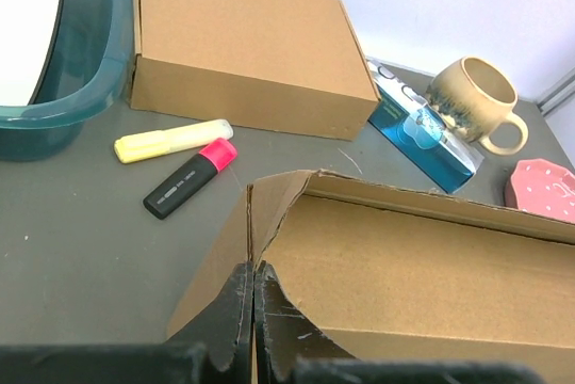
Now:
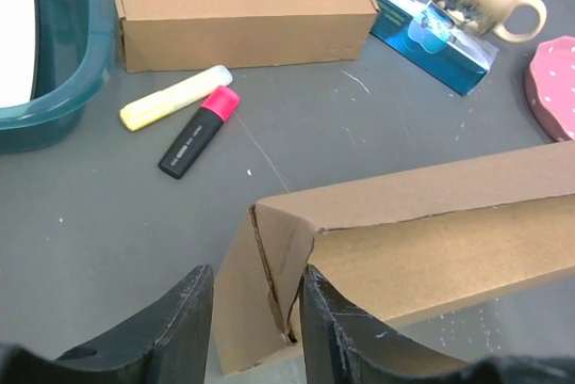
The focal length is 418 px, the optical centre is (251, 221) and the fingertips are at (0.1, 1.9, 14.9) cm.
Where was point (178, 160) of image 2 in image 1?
[165, 200]
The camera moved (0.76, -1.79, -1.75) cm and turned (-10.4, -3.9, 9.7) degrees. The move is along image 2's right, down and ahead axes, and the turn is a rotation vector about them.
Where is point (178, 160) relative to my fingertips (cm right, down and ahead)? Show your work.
In image 1: (165, 200)
Lens distortion: small
Corrected for the turn = (165, 200) rotated by (10.4, 3.9, -9.7) degrees = (184, 136)
Disparity in y = 136 - 160 = -24 px
Pixels from centre = 136 - 221 = -85 px
Depth = (focal length * move down - pixels from centre * move ahead) / disparity = (418 * (-1.79) - (-85) * (-1.75)) / (-24) = (-748.22 - 148.75) / (-24) = -896.97 / (-24) = 37.4 cm
Right of the camera = (x - centre x) * depth / focal length = (178 - 251) * 37.4 / 418 = -6.5 cm
Down from the camera = (y - centre y) * depth / focal length = (160 - 221) * 37.4 / 418 = -5.5 cm
Offset = (right, down, depth) - fingertips = (-6.5, -5.5, 37.4) - (0.1, 1.9, 14.9) = (-6.6, -7.4, 22.5) cm
Between the fingers? no
